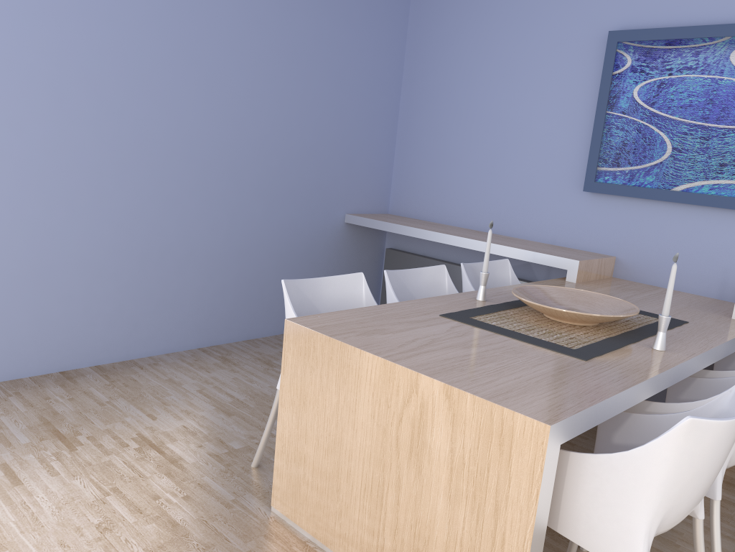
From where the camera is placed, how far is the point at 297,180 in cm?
425

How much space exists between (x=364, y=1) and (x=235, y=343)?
2.46 m

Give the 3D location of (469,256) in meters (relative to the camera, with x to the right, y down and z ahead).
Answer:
(0.71, -0.13, 4.45)

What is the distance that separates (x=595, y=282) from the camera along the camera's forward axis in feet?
11.5

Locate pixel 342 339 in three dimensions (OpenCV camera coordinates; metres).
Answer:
(-0.08, 0.20, 1.99)

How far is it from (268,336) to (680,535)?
2745 millimetres

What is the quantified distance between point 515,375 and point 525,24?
2.95 m

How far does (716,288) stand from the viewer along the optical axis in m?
3.36

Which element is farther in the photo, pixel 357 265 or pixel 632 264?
pixel 357 265

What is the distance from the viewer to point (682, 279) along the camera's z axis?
3475mm

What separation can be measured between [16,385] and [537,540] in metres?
2.68

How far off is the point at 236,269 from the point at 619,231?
2.33 meters

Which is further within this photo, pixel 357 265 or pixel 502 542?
pixel 357 265

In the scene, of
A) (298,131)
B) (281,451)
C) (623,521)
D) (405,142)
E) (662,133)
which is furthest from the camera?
(405,142)

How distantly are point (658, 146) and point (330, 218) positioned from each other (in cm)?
216

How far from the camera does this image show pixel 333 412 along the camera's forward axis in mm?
2023

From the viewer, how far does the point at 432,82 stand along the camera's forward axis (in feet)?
15.0

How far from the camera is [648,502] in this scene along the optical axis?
4.94 feet

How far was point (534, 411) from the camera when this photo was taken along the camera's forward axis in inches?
61.5

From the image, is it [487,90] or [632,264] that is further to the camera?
[487,90]

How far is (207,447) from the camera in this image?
107 inches

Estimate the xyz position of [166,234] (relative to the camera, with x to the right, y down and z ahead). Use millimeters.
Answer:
(-1153, -237, 3657)

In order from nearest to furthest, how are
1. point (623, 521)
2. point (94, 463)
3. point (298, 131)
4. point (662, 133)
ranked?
point (623, 521), point (94, 463), point (662, 133), point (298, 131)
